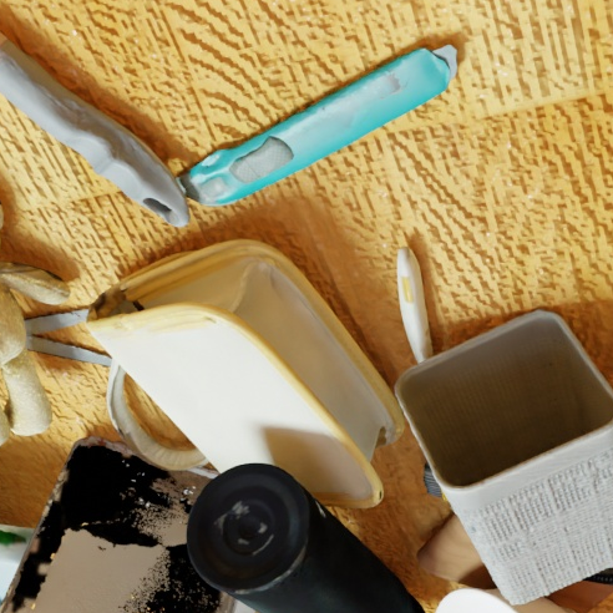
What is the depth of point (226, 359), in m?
0.606
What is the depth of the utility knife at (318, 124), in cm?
52.4
